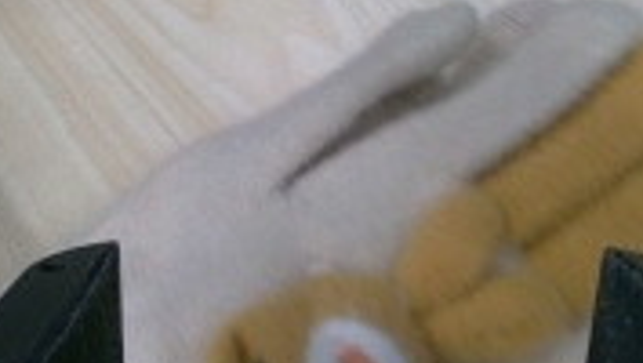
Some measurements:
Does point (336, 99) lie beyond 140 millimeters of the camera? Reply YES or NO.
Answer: YES
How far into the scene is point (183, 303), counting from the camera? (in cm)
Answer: Maybe 14.9 centimeters.
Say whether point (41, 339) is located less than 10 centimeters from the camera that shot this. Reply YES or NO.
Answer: YES
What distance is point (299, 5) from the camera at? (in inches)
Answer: Approximately 8.6 inches.
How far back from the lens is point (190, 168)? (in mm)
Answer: The depth is 166 millimeters.
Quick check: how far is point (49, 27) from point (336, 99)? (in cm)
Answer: About 9.9 centimeters, straight-line.
